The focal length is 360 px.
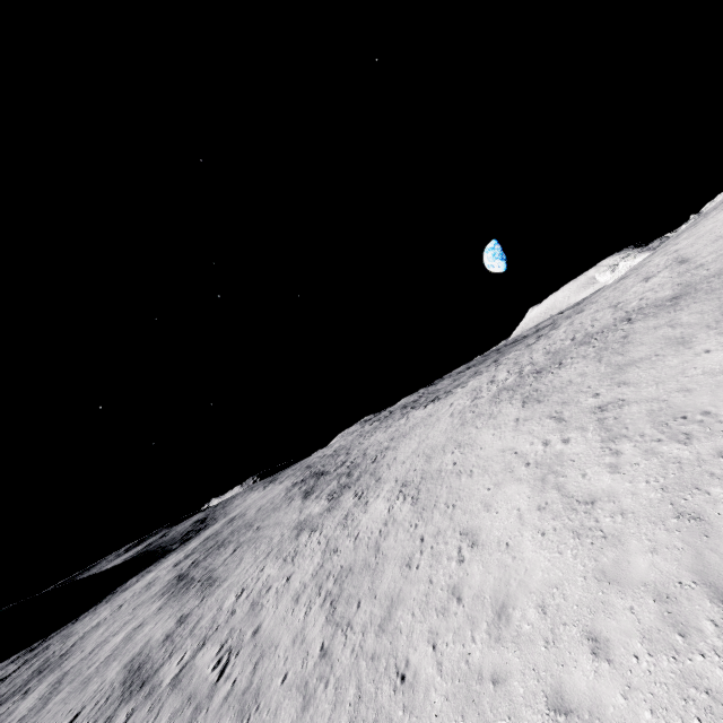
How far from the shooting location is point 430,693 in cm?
744

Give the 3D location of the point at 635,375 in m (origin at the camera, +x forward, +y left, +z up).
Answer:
(11.48, -8.70, -0.45)

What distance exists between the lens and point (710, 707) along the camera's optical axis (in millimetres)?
4316

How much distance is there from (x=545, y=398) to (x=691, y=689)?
12165 mm

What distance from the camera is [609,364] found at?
1361cm

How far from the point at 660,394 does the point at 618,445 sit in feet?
6.33

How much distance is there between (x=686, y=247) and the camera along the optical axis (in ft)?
61.4

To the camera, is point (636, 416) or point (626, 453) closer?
point (626, 453)

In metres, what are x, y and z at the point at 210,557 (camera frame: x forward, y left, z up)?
(36.72, 15.32, -19.91)

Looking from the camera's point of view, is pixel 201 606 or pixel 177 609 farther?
pixel 177 609

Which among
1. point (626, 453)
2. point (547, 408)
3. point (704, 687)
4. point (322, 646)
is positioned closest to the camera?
point (704, 687)

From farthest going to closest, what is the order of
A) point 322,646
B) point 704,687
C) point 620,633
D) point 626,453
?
point 322,646, point 626,453, point 620,633, point 704,687

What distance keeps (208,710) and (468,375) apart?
50.0m

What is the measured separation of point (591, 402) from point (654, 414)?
307cm

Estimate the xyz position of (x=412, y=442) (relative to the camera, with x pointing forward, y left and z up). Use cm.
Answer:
(2823, -401, -631)

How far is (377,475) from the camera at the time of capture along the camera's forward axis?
26.0 meters

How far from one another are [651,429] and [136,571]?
84.6 metres

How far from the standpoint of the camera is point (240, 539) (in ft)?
120

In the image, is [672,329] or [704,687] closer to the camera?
[704,687]

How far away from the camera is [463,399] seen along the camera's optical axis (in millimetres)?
30375

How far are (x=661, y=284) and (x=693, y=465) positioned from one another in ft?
44.0

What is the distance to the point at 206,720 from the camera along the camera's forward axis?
12469mm

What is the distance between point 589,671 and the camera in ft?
18.4
